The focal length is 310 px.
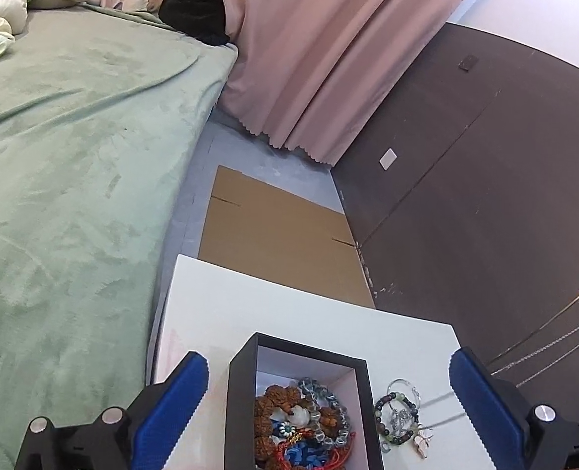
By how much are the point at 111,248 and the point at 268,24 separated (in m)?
1.410

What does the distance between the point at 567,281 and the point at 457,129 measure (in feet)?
2.403

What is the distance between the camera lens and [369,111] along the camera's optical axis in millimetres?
1557

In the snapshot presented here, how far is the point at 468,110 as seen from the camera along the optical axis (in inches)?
38.85

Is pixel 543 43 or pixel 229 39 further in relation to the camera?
pixel 229 39

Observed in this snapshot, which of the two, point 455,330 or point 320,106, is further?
point 320,106

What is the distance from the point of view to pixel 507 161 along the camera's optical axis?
77.9cm

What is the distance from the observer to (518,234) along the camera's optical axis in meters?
0.689

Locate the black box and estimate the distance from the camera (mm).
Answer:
[301, 412], 214 mm

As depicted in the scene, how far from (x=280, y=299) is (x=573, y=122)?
0.971m

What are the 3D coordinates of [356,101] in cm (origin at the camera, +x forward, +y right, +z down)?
(148.5, 33.1, -71.7)

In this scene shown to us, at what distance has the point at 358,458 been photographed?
0.620 ft

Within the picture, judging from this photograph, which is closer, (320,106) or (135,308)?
(135,308)

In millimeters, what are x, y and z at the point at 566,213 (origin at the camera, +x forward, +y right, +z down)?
(557, 721, -80)

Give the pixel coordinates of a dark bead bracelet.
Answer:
[395,415]

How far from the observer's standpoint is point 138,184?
35.0 cm

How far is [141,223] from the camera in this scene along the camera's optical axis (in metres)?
0.313

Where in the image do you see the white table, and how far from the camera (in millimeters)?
[239, 300], 301 millimeters

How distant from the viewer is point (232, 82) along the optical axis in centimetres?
144.2

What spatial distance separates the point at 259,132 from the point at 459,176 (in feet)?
3.504
